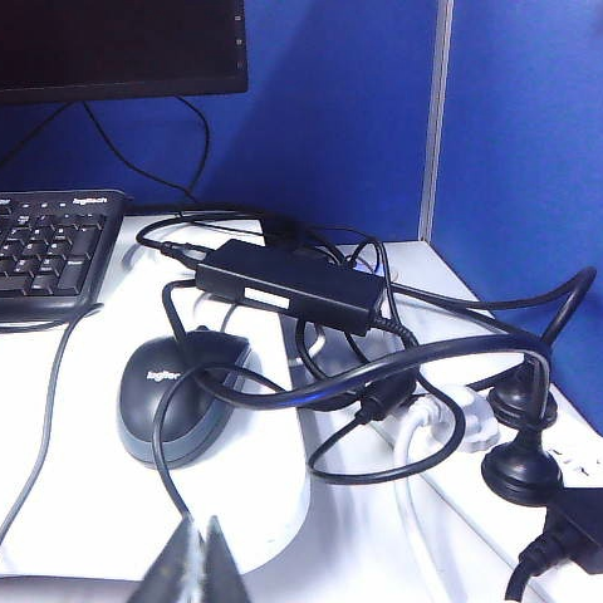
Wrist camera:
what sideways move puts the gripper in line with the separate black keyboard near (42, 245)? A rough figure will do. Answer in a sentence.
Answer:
The lateral move that lines the hand up with the separate black keyboard near (42, 245) is 16 cm to the left.
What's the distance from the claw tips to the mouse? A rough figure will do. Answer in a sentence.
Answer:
The Euclidean distance from the gripper fingertips to the mouse is 17 cm.
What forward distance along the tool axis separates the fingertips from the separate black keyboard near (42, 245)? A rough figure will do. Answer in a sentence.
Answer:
The separate black keyboard near (42, 245) lies ahead of the gripper tips, along the gripper axis, by 34 cm.
